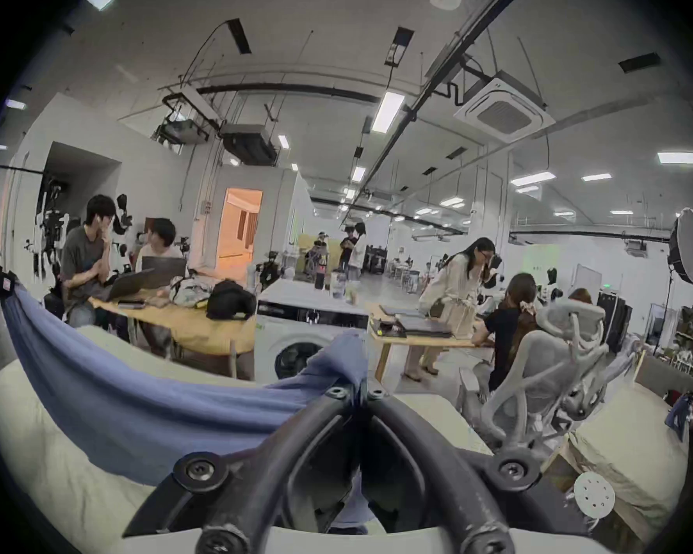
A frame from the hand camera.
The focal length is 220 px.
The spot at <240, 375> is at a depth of 138.1 cm.
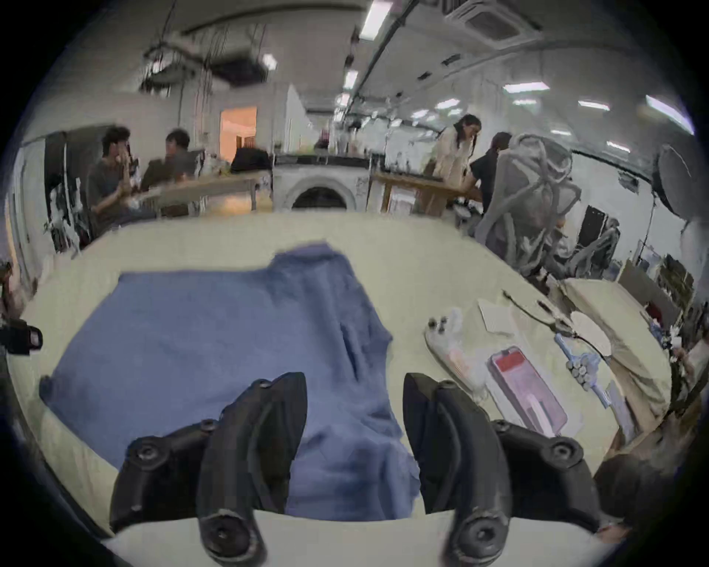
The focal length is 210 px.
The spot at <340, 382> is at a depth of 22.3 cm.
